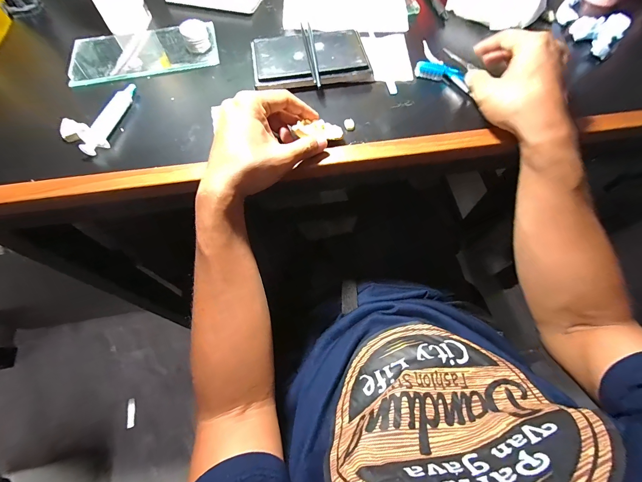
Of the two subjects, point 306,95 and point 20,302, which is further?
point 20,302

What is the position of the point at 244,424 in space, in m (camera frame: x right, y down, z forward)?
(-0.073, 0.175, 0.277)

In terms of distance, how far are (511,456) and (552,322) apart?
0.193 m

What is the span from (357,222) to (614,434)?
1.488ft

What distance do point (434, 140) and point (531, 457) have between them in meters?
0.302

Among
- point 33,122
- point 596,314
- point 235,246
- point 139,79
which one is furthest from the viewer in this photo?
point 33,122

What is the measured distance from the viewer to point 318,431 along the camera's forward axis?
0.301m

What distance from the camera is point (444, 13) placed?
1.480 ft

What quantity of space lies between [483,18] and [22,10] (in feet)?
2.341

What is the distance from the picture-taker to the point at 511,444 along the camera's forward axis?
0.220 meters

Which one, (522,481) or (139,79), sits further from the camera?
(139,79)

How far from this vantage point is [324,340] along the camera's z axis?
1.304 feet

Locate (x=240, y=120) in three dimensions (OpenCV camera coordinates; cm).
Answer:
(-7.5, -11.2, 27.0)

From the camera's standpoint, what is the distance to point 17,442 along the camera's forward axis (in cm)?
78.4

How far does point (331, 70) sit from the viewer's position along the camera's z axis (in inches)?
14.72

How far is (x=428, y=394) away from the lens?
275 mm

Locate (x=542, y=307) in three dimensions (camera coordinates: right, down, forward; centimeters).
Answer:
(26.1, 7.8, 34.1)

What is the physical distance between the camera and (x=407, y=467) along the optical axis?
207mm

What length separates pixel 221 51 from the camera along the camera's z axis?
42.0 cm

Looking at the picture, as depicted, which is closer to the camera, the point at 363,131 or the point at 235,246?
the point at 235,246

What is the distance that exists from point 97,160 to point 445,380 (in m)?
0.453

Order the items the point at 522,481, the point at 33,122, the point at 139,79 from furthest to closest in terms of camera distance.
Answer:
the point at 33,122, the point at 139,79, the point at 522,481

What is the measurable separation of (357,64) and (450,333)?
1.167 feet
